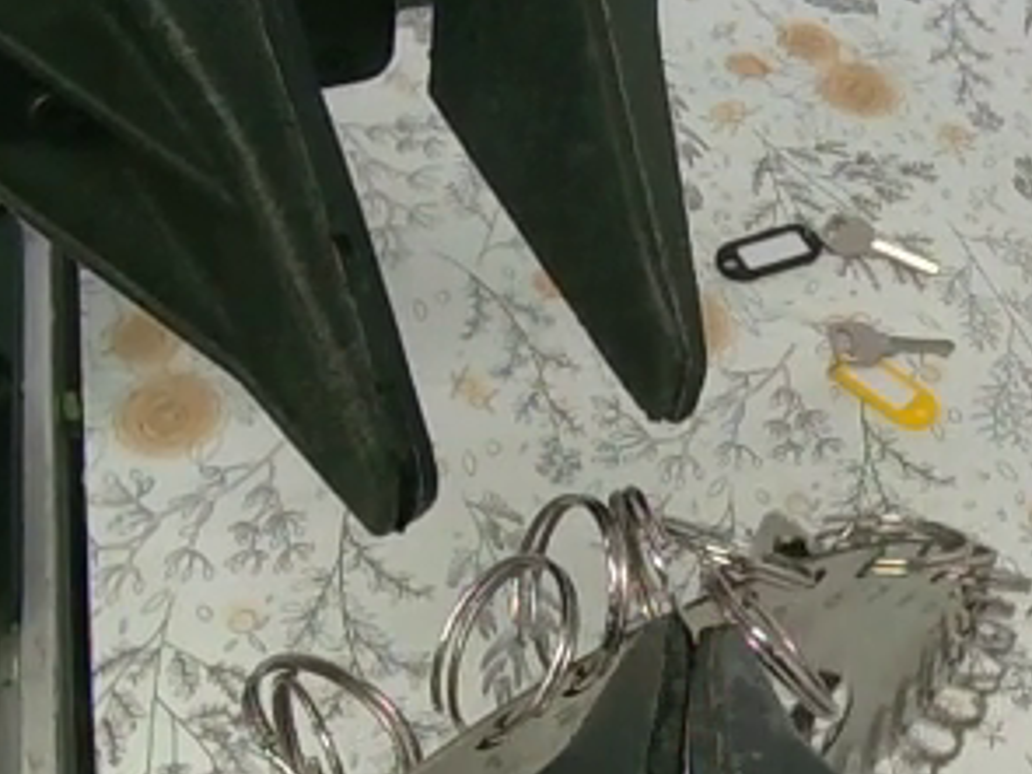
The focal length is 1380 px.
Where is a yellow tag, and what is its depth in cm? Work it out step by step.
Position in the image: (886, 387)
Endpoints: (851, 364), (934, 422)
Size in pixels = √((934 − 851)² + (422 − 364)²) = 101 px
True size ≈ 4.1 cm
Depth = focal length × true size / size in pixels = 1380 × 4.1 / 101 = 56.0 cm
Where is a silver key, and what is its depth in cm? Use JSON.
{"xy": [848, 236], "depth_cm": 59.9}
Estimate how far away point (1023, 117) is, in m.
0.661
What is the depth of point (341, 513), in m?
0.490
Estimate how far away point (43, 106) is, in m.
0.168
